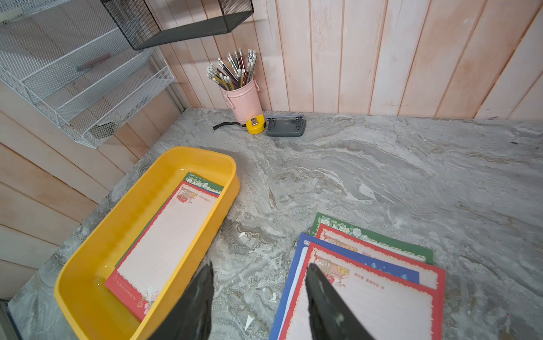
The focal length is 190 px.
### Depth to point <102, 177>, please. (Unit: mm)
606 millimetres

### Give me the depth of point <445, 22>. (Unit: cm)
33.3 centimetres

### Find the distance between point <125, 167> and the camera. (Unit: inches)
25.9 inches

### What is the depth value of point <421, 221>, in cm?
30.9 centimetres

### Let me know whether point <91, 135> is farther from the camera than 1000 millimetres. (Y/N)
N

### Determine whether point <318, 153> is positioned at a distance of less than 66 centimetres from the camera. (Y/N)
Y

